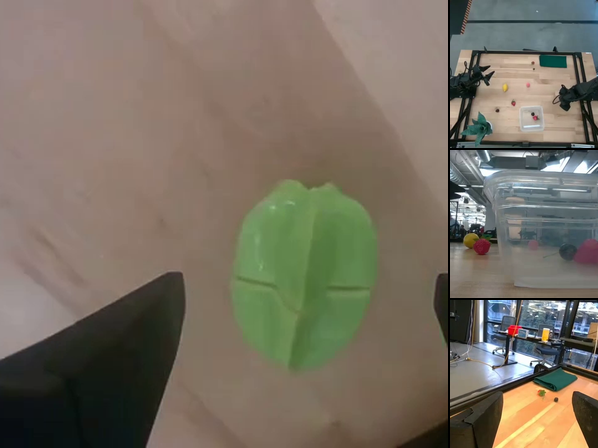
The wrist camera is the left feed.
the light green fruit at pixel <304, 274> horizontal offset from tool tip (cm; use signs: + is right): -0.3
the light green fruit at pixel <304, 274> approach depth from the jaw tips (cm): 2.0
